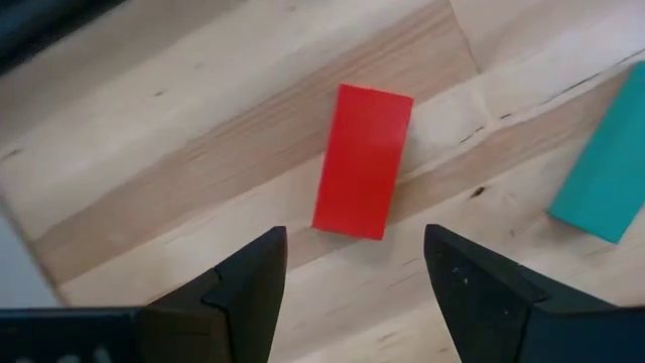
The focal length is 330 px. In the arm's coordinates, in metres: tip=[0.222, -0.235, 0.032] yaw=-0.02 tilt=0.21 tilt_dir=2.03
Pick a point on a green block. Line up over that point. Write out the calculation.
Green block: at (612, 187)
Going straight down, the gripper lands at: (360, 214)
Gap right in the image ≈ 0.108 m
Gap up in the image ≈ 0.011 m
Image right, in the arm's axes = (cos(yaw), sin(yaw)) = (cos(-0.02), sin(-0.02)) = (1.000, -0.020)
Image up, in the arm's axes = (-sin(yaw), cos(yaw)) = (0.020, 1.000)
Move = gap right × image right + gap up × image up = 0.108 × (1.000, -0.020) + 0.011 × (0.020, 1.000) = (0.108, 0.009) m
Target = tip + move = (0.222, -0.235) + (0.108, 0.009) = (0.330, -0.226) m
Length of the move = √(0.108² + 0.009²) = 0.108 m
Lined up before the move (within 0.02 m)? 0.108 ≥ 0.02, so no
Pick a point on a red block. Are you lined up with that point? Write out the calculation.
Red block: at (364, 160)
Going straight down, the gripper lands at: (360, 214)
Gap right in the image ≈ 0.001 m
Gap up in the image ≈ 0.022 m
Image right, in the arm's axes = (cos(yaw), sin(yaw)) = (cos(-0.02), sin(-0.02)) = (1.000, -0.020)
Image up, in the arm's axes = (-sin(yaw), cos(yaw)) = (0.020, 1.000)
Move = gap right × image right + gap up × image up = 0.001 × (1.000, -0.020) + 0.022 × (0.020, 1.000) = (0.001, 0.022) m
Target = tip + move = (0.222, -0.235) + (0.001, 0.022) = (0.223, -0.213) m
Length of the move = √(0.001² + 0.022²) = 0.022 m
Lined up (within 0.02 m)? 0.022 ≥ 0.02, so no
